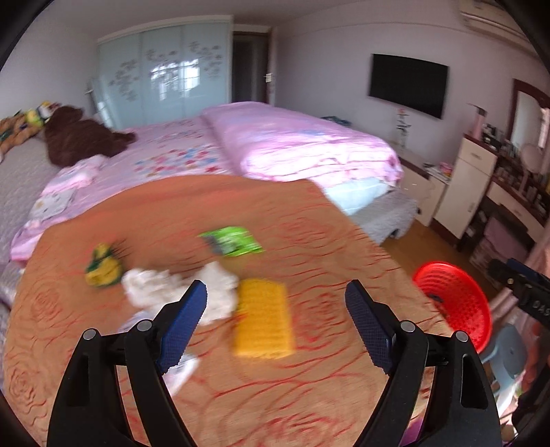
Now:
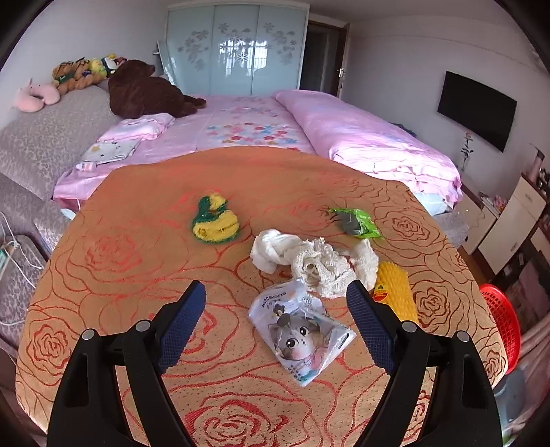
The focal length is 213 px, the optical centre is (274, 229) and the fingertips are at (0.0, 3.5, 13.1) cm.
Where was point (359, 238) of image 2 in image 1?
[229, 257]
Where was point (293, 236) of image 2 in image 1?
[151, 271]
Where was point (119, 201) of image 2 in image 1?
[47, 259]
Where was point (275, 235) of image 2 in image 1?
[133, 273]
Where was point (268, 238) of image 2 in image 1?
[127, 277]
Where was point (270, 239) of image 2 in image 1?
[131, 277]
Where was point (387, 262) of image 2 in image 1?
[249, 279]
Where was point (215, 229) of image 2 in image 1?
[102, 275]
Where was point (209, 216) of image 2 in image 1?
[96, 265]
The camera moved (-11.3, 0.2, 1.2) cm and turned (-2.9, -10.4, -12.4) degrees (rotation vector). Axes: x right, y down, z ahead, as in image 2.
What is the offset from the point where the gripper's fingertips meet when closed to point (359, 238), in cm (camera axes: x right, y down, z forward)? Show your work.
Match in image 1: (229, 257)
Lens distortion: small
Without the rotation = (229, 257) rotated by (2.9, 10.4, 12.4) degrees = (264, 240)
Shift in x = 264 - 359 = -95 px
Pixels from centre = 264 - 274 = -10 px
Depth = (focal length × move right - pixels from centre × move ahead) / shift = (213 × (-11.3) - (-10) × 1.2) / (-95) = (-2406.9 - (-12)) / (-95) = -2394.9 / (-95) = 25.2 cm
Right of the camera ≈ 10.6 cm
Down from the camera ≈ 1.1 cm
Offset = (right, down, depth) - fingertips = (10.6, 1.1, 25.2) - (0.0, 3.5, 13.1) = (10.6, -2.4, 12.1) cm
Between the fingers? no
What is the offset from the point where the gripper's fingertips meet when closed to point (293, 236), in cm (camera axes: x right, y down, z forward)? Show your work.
Match in image 1: (151, 271)
Lens distortion: too large to triangulate
Estimated depth ≈ 18.9 cm
Right of the camera = (x - centre x) × depth / focal length = (293 - 274) × 18.9 / 213 = 1.7 cm
Down from the camera = (y - centre y) × depth / focal length = (236 - 229) × 18.9 / 213 = 0.6 cm
Offset = (right, down, depth) - fingertips = (1.7, 0.6, 18.9) - (0.0, 3.5, 13.1) = (1.7, -2.9, 5.8) cm
Between the fingers? no
